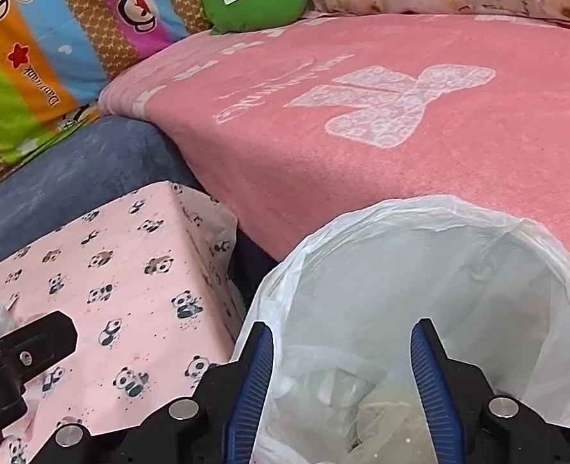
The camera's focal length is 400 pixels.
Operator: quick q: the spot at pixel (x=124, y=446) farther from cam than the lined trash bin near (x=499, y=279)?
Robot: Nope
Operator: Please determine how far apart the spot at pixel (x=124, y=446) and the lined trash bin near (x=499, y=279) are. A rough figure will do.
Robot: 0.32m
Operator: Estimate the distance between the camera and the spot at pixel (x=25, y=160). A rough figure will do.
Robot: 0.97m
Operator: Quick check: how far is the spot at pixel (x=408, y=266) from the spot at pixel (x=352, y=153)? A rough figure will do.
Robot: 0.13m
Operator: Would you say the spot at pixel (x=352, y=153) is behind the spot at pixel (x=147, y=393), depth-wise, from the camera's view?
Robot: Yep
